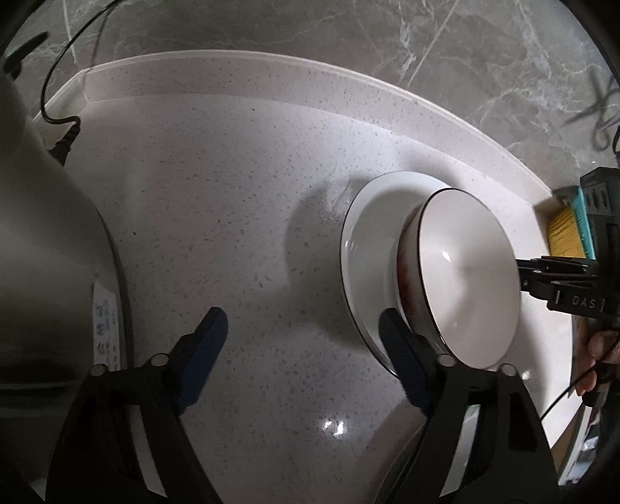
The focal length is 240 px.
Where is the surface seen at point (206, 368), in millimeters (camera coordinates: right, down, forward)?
(-38, 47, 81)

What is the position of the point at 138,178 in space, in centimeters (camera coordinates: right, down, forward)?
(-15.9, -7.0, 18.3)

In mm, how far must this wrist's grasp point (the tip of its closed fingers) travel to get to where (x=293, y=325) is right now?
44

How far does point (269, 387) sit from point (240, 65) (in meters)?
0.317

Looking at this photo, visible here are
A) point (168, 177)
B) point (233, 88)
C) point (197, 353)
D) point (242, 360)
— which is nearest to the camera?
point (197, 353)

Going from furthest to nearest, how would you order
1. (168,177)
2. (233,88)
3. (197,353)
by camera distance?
1. (233,88)
2. (168,177)
3. (197,353)

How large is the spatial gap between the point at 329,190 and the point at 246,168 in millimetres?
80

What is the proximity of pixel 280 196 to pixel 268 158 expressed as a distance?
0.045 m

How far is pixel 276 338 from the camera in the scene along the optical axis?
16.4 cm

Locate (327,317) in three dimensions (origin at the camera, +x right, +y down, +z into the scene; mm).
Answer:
(18, 51, 177)

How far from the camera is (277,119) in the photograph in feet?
0.790

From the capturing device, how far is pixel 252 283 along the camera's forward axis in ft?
0.571

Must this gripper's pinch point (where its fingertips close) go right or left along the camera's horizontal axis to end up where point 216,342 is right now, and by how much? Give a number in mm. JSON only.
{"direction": "left", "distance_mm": 37}

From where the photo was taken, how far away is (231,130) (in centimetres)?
22.3

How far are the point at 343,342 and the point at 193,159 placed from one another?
0.211 meters

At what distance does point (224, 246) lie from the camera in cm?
17.9

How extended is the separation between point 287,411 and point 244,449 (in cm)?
4.8

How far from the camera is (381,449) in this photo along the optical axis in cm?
14.3

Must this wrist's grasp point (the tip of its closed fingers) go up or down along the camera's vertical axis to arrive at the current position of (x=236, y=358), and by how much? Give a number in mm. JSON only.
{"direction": "down", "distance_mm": 41}

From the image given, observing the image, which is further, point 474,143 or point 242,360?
point 474,143

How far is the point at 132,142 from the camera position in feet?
0.639

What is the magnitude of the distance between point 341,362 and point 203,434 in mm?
121

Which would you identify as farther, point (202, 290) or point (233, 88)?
point (233, 88)

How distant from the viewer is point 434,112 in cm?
23.6

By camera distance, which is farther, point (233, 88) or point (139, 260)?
point (233, 88)

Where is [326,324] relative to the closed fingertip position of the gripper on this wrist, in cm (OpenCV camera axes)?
(1.8, 2.1, 4.4)

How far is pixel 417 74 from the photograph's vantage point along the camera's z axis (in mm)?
202
